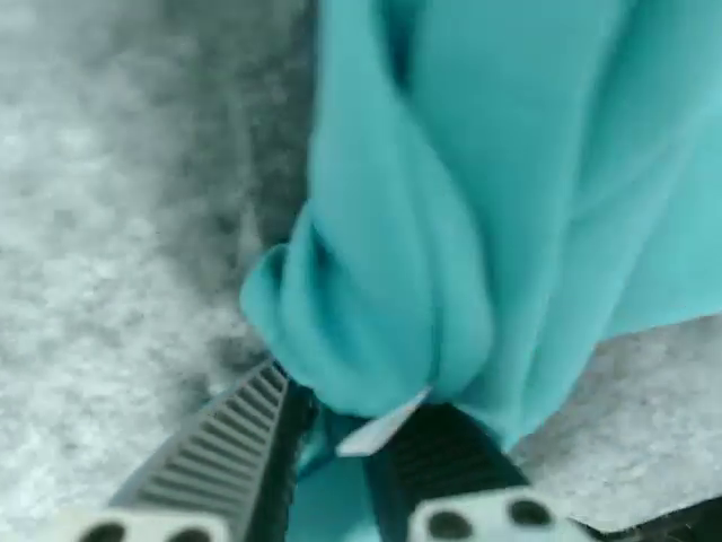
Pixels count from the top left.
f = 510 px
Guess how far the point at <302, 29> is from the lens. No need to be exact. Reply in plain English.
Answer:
The point at <302, 29> has a depth from the camera of 8 centimeters.
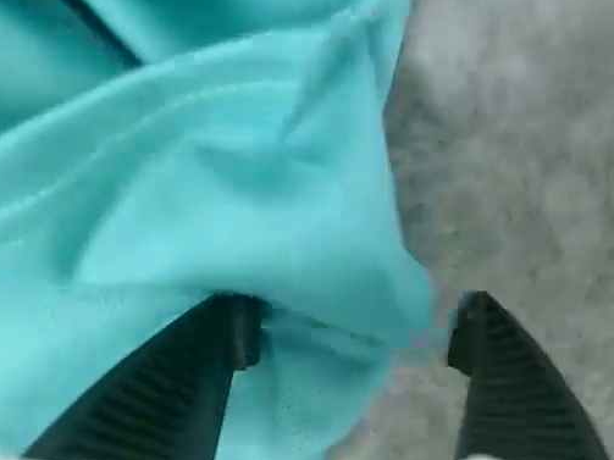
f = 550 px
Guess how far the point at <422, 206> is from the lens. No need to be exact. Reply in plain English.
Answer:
The point at <422, 206> has a depth from the camera of 13 centimeters.
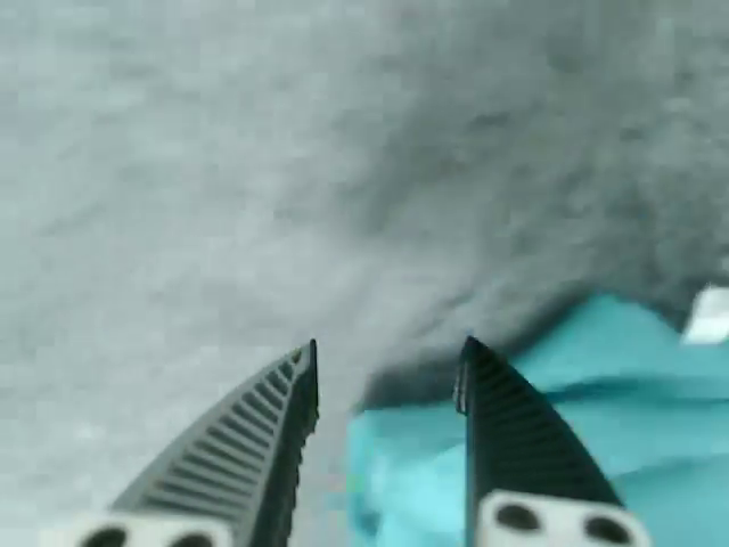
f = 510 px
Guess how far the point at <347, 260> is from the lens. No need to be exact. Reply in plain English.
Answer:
The point at <347, 260> has a depth from the camera of 16 centimeters.
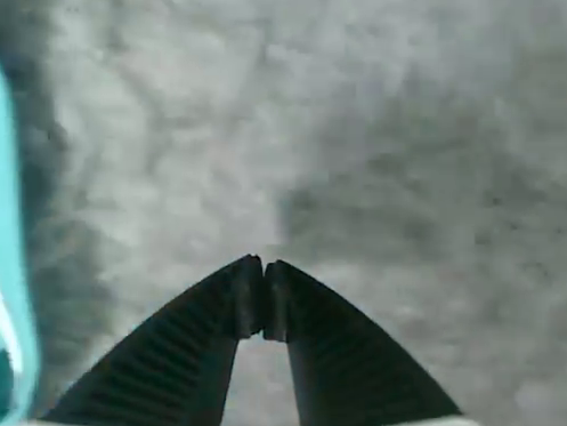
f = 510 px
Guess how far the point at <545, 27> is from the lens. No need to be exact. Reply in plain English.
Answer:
The point at <545, 27> has a depth from the camera of 9 centimeters.
